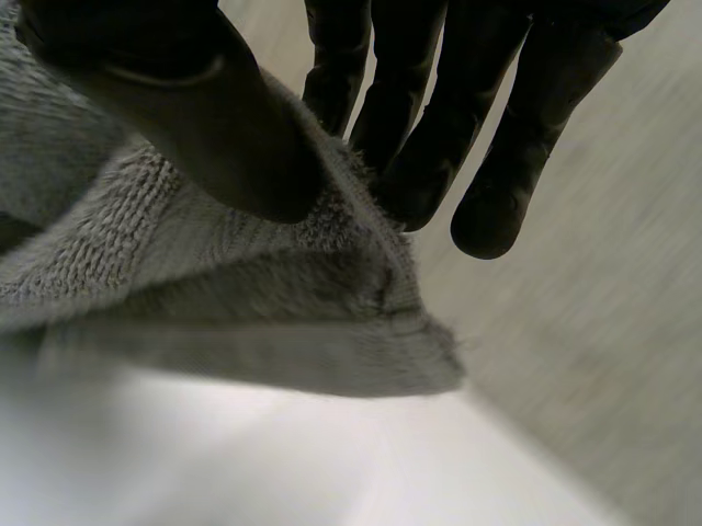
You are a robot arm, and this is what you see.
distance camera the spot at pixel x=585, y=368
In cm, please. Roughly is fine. 63 cm
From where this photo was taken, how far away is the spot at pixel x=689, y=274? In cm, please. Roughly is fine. 57 cm
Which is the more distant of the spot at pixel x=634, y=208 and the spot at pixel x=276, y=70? the spot at pixel x=276, y=70
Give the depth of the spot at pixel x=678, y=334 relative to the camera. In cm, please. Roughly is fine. 58 cm
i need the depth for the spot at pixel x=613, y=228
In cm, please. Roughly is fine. 61 cm
